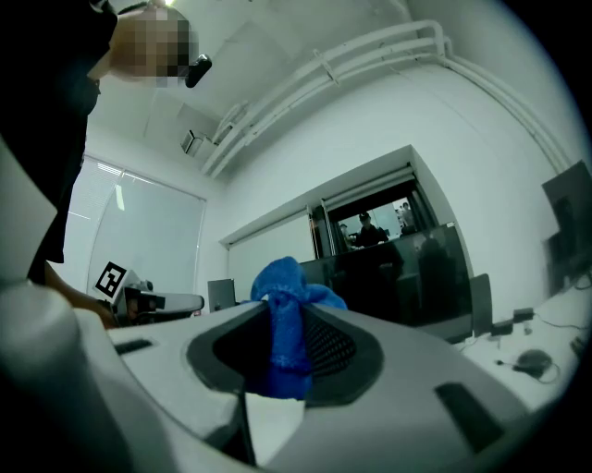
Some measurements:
If I'm looking through this camera, how far away is the monitor at (407,277) (inches)? Answer in JSON.
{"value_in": 13.6}

Depth reading at the point at (230,245) (inches)? Answer in JSON.
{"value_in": 71.1}

Distance of the cloth at (282,319) from the lens (inches)? Answer in JSON.
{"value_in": 3.9}

Tell me the distance from the camera to the point at (338,189). Use inches. Answer in JSON.
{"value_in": 38.6}

